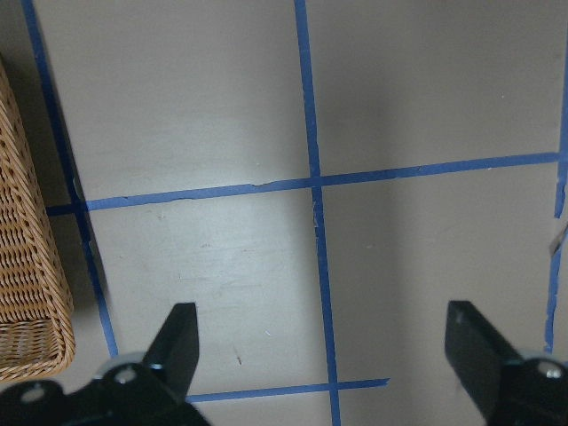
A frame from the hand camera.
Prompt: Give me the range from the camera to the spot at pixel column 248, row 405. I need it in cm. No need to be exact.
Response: About 48 cm.

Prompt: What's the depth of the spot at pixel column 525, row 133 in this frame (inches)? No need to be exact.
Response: About 15 in.

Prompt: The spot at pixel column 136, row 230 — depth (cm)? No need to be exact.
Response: About 42 cm.

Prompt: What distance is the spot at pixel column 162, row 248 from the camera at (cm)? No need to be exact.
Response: About 43 cm.

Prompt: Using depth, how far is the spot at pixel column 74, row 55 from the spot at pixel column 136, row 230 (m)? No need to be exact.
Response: About 0.17 m.

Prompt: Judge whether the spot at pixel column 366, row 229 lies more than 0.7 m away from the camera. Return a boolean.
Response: False

